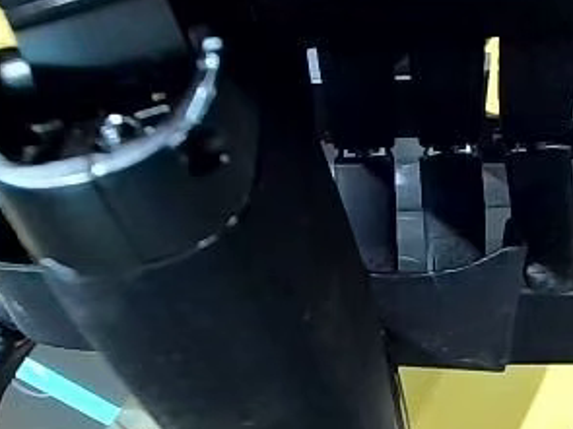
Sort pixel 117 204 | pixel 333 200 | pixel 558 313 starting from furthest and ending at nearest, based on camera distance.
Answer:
pixel 558 313 → pixel 333 200 → pixel 117 204

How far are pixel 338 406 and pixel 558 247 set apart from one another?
6.1 centimetres

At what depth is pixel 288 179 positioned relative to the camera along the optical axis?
0.226 feet

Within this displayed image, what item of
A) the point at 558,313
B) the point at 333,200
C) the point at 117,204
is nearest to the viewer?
the point at 117,204

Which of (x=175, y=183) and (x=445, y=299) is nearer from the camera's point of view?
(x=175, y=183)

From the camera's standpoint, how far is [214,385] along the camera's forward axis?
69 millimetres

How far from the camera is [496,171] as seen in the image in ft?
0.387

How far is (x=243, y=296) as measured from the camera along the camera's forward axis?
6.7 centimetres

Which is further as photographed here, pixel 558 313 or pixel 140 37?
pixel 558 313

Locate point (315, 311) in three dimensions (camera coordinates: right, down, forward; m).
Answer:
(0.004, 0.012, 0.074)

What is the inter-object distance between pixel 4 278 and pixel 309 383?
0.339ft

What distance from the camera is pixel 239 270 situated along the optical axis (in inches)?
2.58

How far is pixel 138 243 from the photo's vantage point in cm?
6.0

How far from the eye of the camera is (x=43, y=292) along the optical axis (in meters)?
0.149

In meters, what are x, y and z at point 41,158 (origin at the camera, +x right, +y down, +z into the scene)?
(-0.022, -0.005, 0.060)

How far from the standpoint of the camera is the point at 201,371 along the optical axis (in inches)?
2.69

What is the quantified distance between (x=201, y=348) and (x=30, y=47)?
0.113 feet

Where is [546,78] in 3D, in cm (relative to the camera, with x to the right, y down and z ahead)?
(4.7, -2.5, 10.1)

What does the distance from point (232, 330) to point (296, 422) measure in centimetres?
1.8

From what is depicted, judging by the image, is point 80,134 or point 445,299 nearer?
point 80,134

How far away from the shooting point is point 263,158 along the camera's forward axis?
2.57 inches

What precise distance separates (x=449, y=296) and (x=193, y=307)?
0.171 feet
